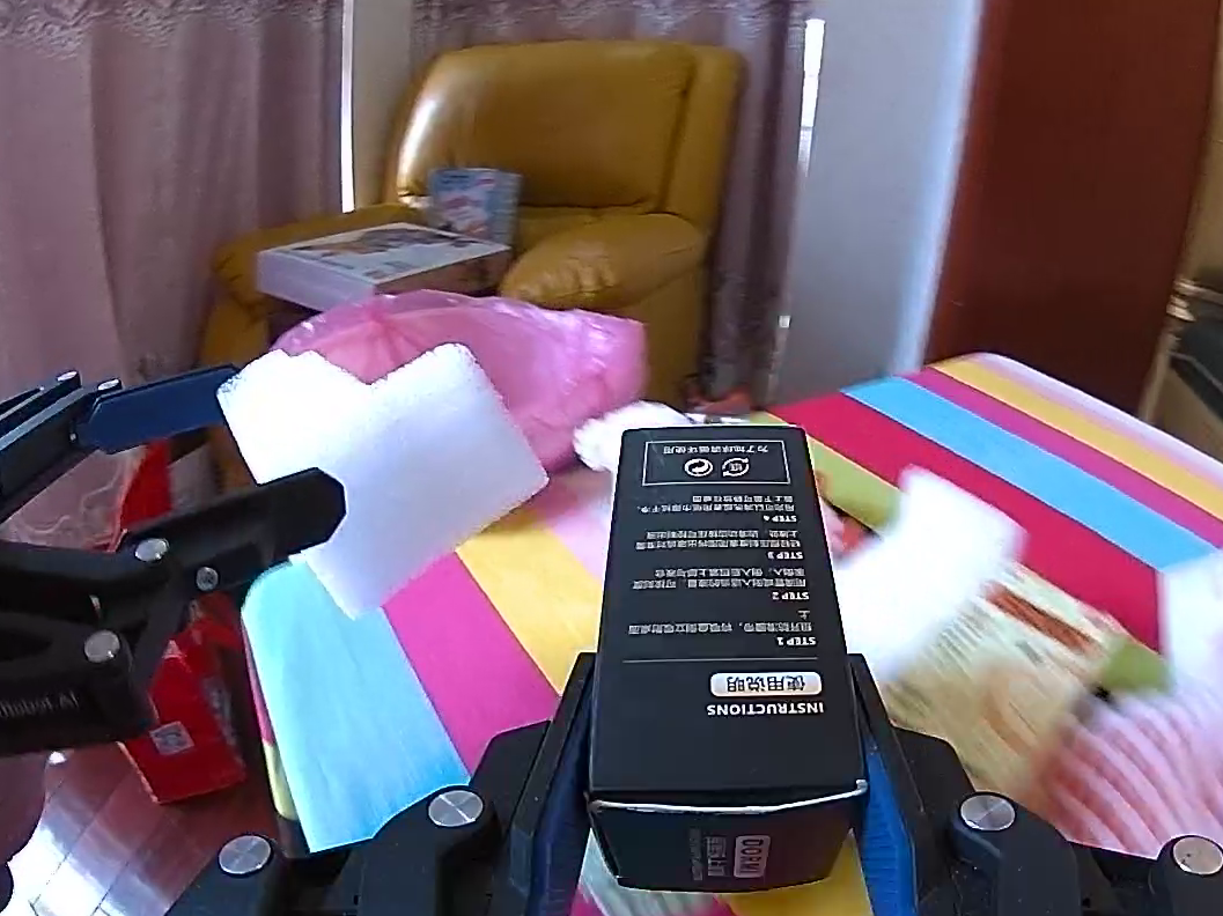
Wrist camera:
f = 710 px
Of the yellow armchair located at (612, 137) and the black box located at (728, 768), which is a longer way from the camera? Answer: yellow armchair
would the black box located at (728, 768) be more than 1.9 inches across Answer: No.
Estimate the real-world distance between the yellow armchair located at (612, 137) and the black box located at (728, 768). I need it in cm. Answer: 155.4
